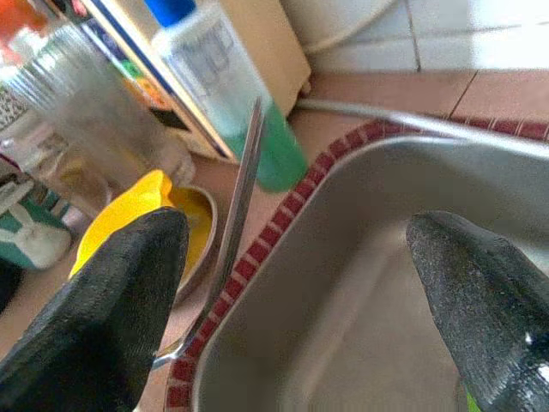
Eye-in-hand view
Q1. At what distance from the camera does point <280, 256> appear? (in centimetres) Format: JSON
A1. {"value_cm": 33.1}

Q2. Find the depth of point <338, 114>. (in centimetres) Format: JSON
A2. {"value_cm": 38.6}

Q3. If you measured from the camera, would point <167, 82> or point <333, 317> be closer? Format: JSON
A3. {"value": "point <167, 82>"}

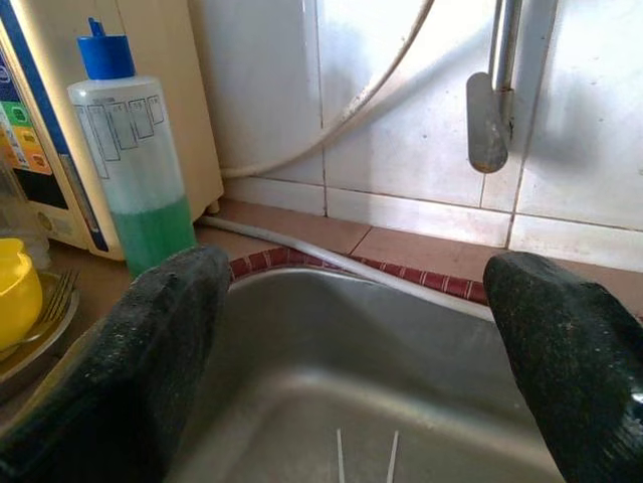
Q4. At what distance from the camera does point <313, 176> appear? (in centimetres) Format: JSON
A4. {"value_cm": 44.5}

Q5. Find the depth of point <553, 54>. (in centimetres) Format: JSON
A5. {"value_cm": 30.0}

Q6. If you measured from the camera, would point <635, 340> or point <358, 139> be closer? Format: JSON
A6. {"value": "point <635, 340>"}

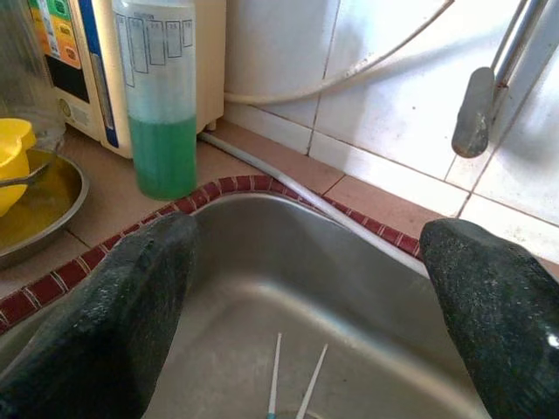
Q7. At what distance from the camera does point <362, 292> appear? (in centimetres) Format: JSON
A7. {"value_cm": 38.2}

Q8. Find the depth of point <411, 83>. (in centimetres) Format: JSON
A8. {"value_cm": 34.8}

Q9. If you measured from the camera, would point <139, 44> or point <383, 330> be closer? Format: JSON
A9. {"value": "point <139, 44>"}

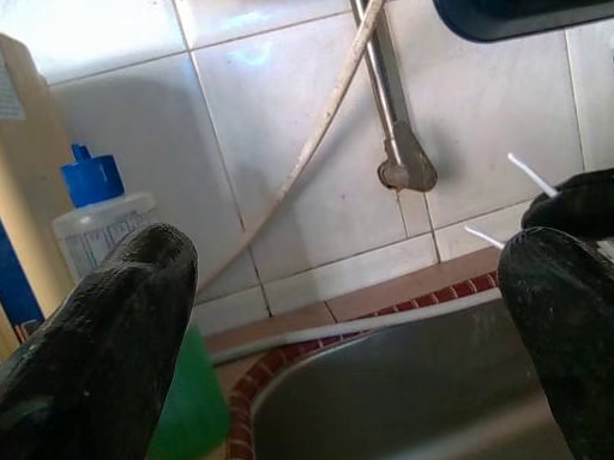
Q10. At what distance from the camera does point <457, 448> appear? (in centimetres) Format: JSON
A10. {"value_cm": 45.7}

Q11. Find the depth of point <29, 58>. (in centimetres) Format: JSON
A11. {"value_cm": 34.7}

Q12. If you measured from the camera, would point <113, 169> or point <470, 270> be closer? Format: JSON
A12. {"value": "point <113, 169>"}

